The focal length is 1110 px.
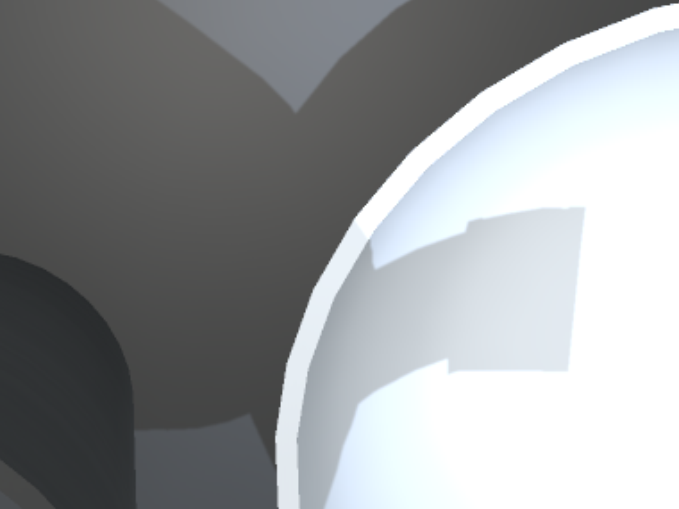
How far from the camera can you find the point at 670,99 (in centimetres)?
16.9

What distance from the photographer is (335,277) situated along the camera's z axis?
148 millimetres

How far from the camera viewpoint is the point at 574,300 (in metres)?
0.190

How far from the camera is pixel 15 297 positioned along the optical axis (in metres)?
0.167

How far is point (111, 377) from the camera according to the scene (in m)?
0.175

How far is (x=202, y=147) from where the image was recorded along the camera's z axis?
0.601ft

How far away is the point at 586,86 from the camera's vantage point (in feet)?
0.523

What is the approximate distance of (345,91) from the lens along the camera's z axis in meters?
0.181
